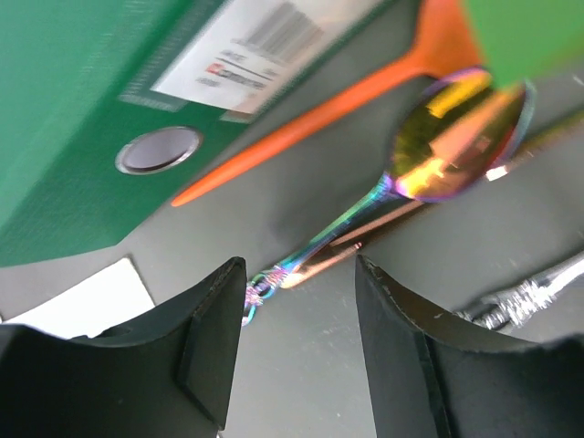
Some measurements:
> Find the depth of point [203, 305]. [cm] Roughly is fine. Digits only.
9
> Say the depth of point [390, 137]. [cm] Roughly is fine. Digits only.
13
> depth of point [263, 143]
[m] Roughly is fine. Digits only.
0.15
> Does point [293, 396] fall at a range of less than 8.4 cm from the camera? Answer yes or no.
No.
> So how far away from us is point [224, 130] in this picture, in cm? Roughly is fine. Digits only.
14
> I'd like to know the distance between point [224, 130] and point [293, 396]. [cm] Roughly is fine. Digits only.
14
